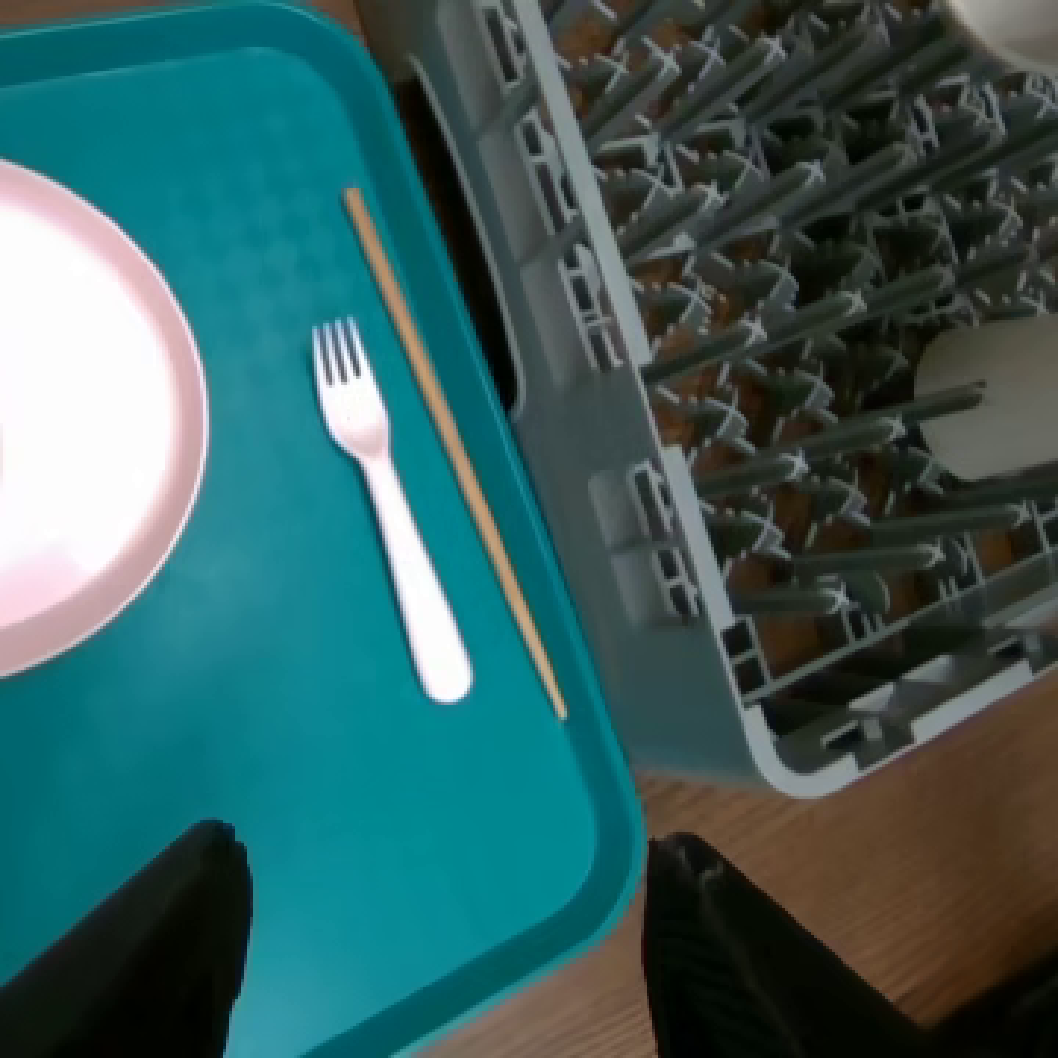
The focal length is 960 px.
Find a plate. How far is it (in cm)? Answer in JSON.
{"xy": [57, 304], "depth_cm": 35.0}
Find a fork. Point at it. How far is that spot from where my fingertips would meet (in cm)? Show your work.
Where the fingertips would meet: at (439, 869), depth ≈ 9.5 cm
Fork: at (345, 377), depth ≈ 38.7 cm
Ahead = object depth - fingertip depth = 38.7 - 9.5 = 29.2 cm
Right of the fingertips ≈ -4.1 cm
Down from the fingertips ≈ -9.6 cm
Distance = √(ahead² + right² + down²) = √(29.2² + (-4.1)² + (-9.6)²) = 31.0 cm
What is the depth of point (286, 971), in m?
0.365
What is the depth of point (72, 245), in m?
0.348
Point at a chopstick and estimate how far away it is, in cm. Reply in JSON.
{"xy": [351, 195], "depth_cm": 39.7}
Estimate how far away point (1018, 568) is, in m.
0.491
